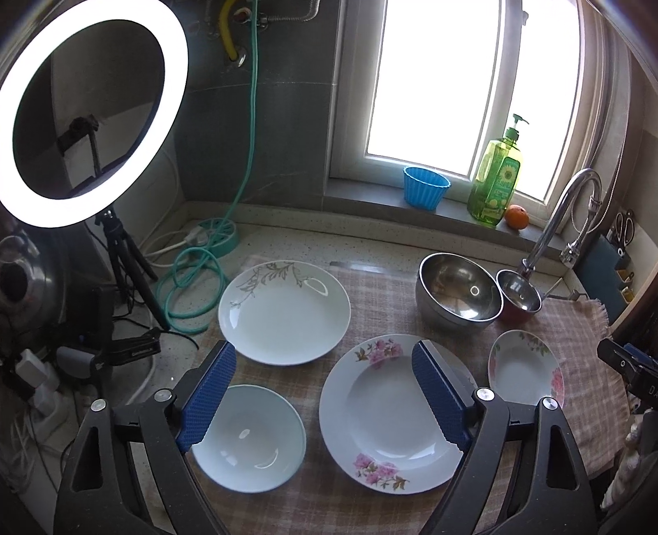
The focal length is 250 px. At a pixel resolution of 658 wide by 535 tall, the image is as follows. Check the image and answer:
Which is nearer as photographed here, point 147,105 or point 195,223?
point 147,105

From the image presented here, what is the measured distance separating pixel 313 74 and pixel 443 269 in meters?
0.409

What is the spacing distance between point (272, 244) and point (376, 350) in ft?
1.067

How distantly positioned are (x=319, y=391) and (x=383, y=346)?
9.7 centimetres

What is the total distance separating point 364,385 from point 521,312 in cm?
29.0

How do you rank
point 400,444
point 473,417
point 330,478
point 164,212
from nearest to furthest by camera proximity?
1. point 473,417
2. point 330,478
3. point 400,444
4. point 164,212

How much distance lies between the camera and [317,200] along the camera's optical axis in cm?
53.3

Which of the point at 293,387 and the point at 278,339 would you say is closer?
the point at 293,387

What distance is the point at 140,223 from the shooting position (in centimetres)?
41.2

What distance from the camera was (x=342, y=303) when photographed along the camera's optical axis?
1.155 ft

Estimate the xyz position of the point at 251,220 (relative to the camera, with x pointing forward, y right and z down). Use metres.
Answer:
(0.568, -0.171, -0.124)

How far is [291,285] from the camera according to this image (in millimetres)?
397

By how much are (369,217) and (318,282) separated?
23.3 cm

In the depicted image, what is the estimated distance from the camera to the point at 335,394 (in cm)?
25.7

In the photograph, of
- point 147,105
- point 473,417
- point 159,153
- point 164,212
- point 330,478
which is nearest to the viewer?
point 473,417

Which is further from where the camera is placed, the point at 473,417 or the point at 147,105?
the point at 147,105

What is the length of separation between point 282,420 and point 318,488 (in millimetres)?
93

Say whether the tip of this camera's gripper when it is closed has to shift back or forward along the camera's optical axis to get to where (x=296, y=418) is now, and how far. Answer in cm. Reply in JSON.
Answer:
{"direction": "forward", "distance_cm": 7.4}

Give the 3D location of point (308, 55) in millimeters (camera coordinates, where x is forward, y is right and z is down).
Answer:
(322, -28, -384)

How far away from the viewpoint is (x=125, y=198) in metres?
0.353

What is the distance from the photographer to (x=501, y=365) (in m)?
0.304

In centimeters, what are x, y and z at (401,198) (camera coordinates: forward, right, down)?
(55.3, 17.9, -17.6)

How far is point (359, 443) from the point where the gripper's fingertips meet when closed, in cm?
17.5

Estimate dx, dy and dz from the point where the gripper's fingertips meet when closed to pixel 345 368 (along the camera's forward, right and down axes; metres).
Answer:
(0.149, 0.024, 0.075)

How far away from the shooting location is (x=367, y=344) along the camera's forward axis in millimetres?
303

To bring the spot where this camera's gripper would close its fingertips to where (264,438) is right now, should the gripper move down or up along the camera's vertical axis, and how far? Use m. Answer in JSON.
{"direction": "down", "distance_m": 0.134}

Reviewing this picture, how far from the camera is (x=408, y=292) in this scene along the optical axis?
0.411 metres
